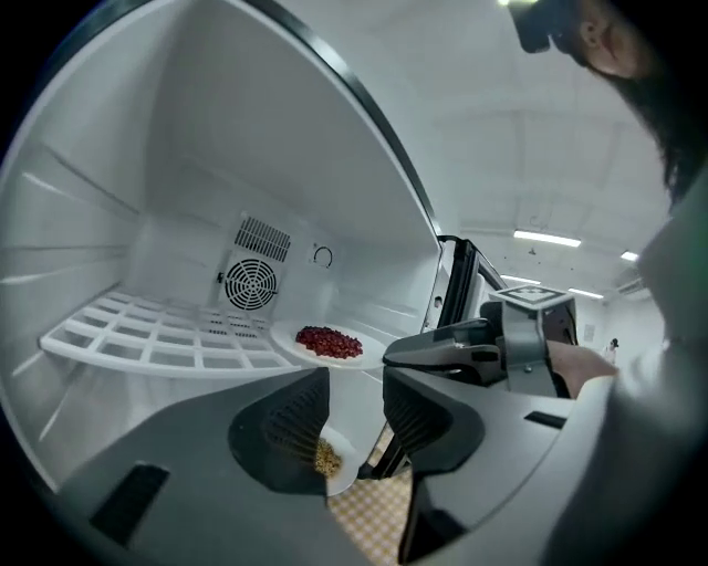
What distance separates the surface at column 287, row 146 from the round fan grille at pixel column 251, row 284? No need to be exact. Answer: approximately 20 centimetres
please estimate depth for the round fan grille at pixel column 251, row 284
No need to be exact. Answer: approximately 23 centimetres
depth from camera for the surface at column 464, row 318
No need to be exact. Answer: approximately 23 centimetres
